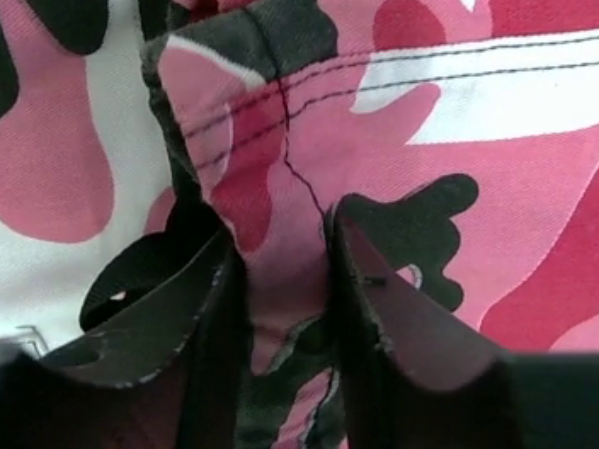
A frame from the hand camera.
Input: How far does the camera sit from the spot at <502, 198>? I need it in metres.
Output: 0.168 metres
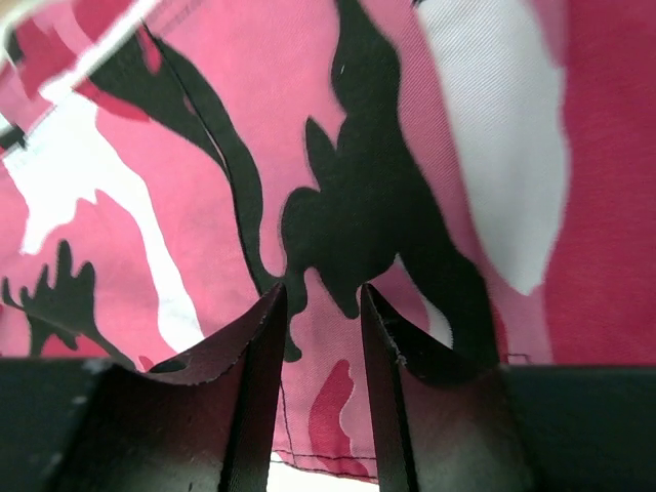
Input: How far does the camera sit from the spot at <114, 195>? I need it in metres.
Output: 0.198 metres
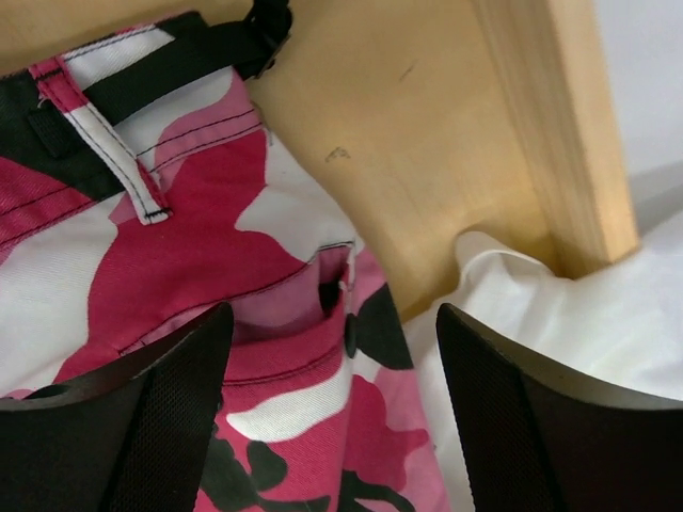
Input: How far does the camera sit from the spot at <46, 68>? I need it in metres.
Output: 0.129 metres
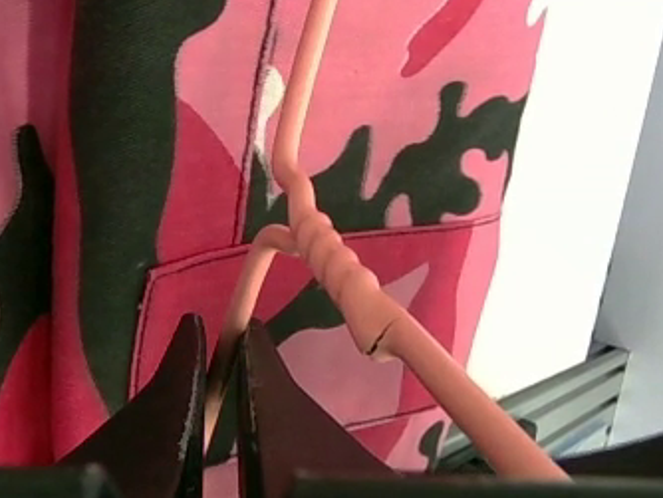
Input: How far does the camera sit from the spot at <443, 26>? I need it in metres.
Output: 0.217 metres
